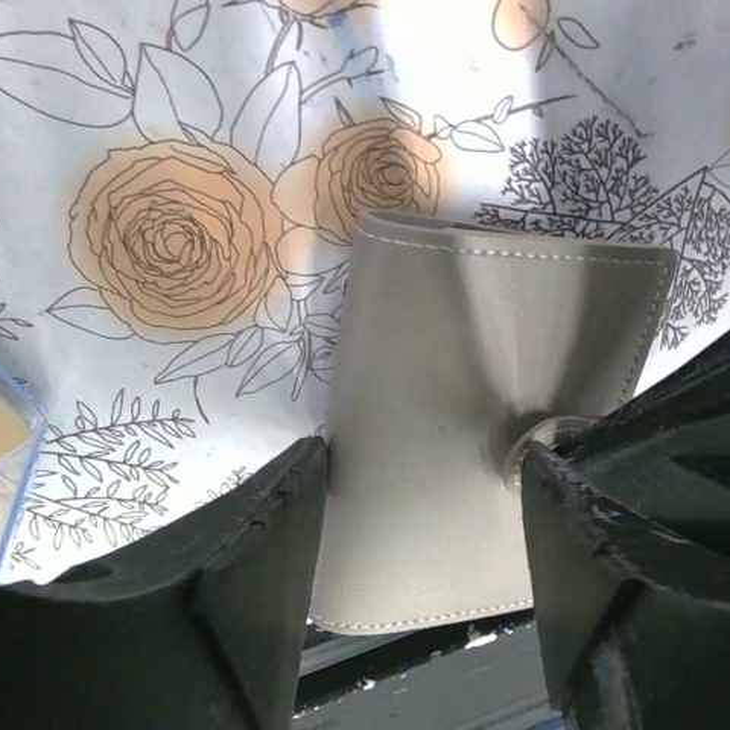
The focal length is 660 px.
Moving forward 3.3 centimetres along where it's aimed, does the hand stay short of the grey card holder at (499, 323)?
no
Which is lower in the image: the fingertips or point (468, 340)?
the fingertips
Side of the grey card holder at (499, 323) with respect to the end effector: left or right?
right
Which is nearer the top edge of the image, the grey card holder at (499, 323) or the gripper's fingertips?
the grey card holder at (499, 323)
